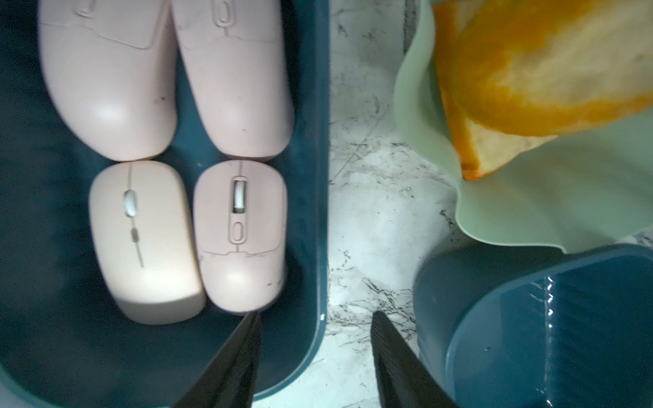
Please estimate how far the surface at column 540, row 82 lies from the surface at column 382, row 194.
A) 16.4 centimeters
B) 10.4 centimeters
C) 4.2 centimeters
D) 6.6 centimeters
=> B
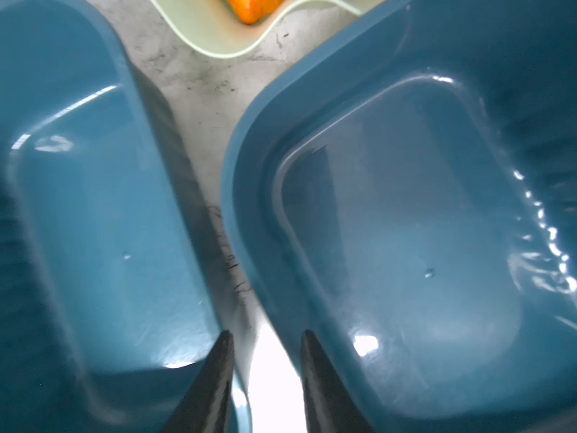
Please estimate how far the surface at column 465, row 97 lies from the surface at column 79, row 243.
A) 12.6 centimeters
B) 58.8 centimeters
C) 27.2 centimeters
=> C
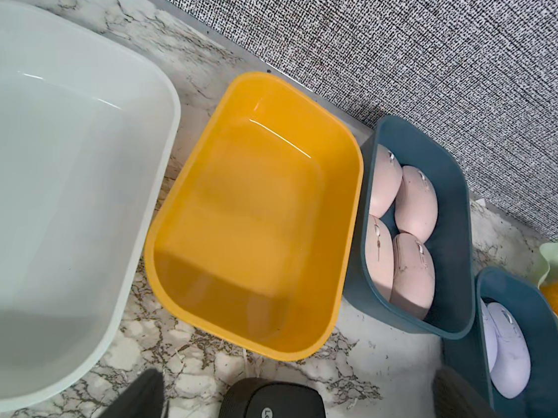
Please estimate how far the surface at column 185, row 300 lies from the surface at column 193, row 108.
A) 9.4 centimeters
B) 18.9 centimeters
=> B
